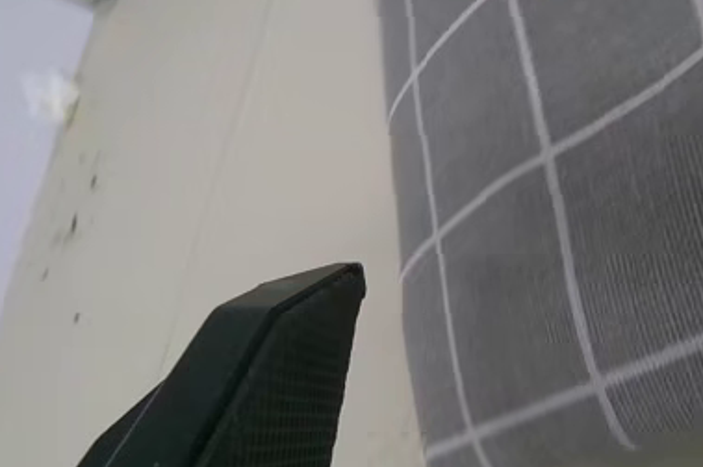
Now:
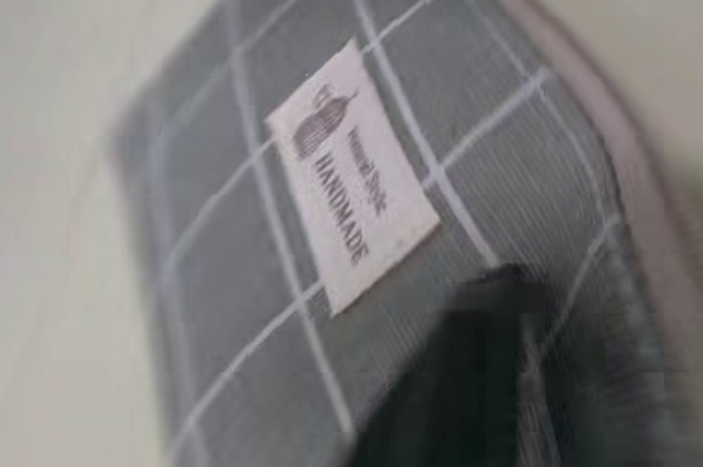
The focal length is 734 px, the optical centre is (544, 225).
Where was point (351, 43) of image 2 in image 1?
out of view
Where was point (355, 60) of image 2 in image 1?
out of view
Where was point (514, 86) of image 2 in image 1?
out of view
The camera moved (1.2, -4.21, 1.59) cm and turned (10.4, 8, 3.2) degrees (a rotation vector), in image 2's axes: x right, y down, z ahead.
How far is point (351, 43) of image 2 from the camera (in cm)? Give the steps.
Same point in image 1: out of view, so can't triangulate
Depth ≈ 15.4 cm
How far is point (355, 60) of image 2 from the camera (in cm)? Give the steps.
Same point in image 1: out of view, so can't triangulate
Depth ≈ 15.1 cm
